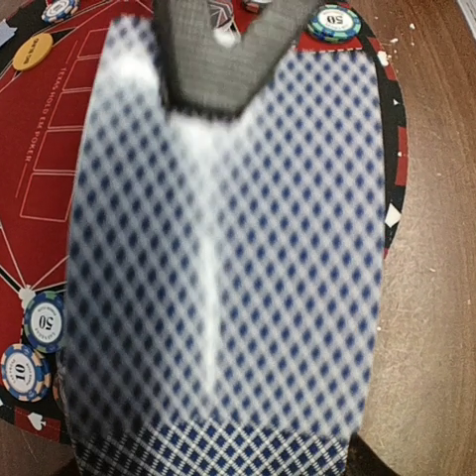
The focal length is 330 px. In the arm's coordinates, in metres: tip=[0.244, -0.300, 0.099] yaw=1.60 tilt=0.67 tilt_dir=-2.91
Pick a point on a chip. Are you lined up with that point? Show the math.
Chip: at (43, 324)
Spot straight below the gripper: (226, 421)
Error right in the picture ≈ -0.133 m
Error up in the picture ≈ 0.025 m
Picture right, in the arm's axes = (cos(yaw), sin(yaw)) = (cos(1.60), sin(1.60)) = (-0.029, 1.000)
Picture up, in the arm's axes = (-sin(yaw), cos(yaw)) = (-1.000, -0.029)
Move = error right × picture right + error up × picture up = -0.133 × (-0.029, 1.000) + 0.025 × (-1.000, -0.029) = (-0.021, -0.134) m
New position = tip + move = (0.244, -0.300) + (-0.021, -0.134) = (0.223, -0.434) m
Length of the move = √((-0.021)² + (-0.134)²) = 0.136 m
Lined up (within 0.02 m)? 0.136 ≥ 0.02, so no
